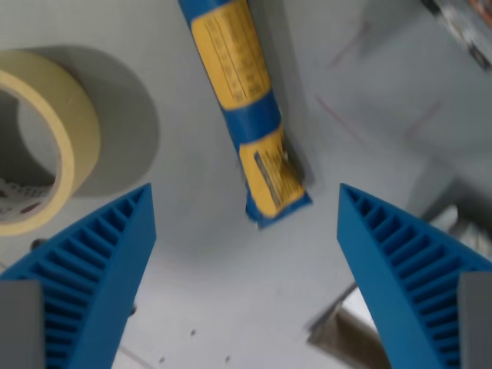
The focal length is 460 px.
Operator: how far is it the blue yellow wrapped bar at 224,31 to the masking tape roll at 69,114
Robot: Going straight from the blue yellow wrapped bar at 224,31 to the masking tape roll at 69,114 covers 9.5 centimetres.
